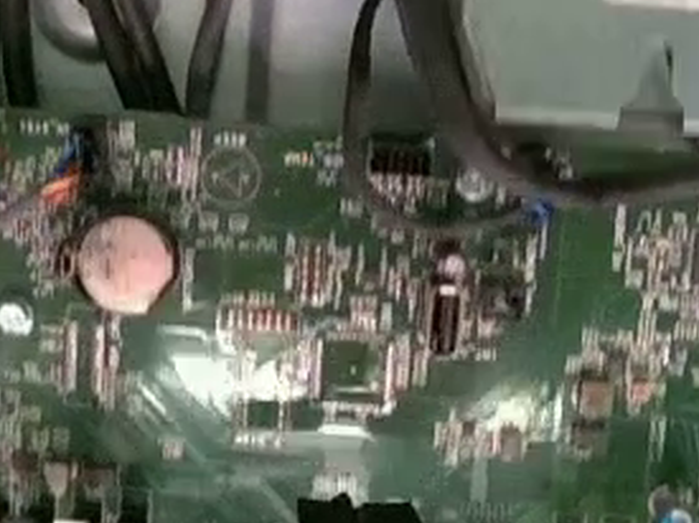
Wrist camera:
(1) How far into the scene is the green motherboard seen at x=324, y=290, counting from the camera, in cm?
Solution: 21.2
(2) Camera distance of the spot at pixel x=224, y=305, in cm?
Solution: 21.2
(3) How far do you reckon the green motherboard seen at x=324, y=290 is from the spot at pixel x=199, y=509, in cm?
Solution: 5.5
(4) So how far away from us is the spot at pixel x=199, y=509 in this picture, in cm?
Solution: 22.1
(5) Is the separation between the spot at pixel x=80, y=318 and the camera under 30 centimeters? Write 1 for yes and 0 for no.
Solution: 1
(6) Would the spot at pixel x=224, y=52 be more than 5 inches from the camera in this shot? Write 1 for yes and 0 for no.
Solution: 1
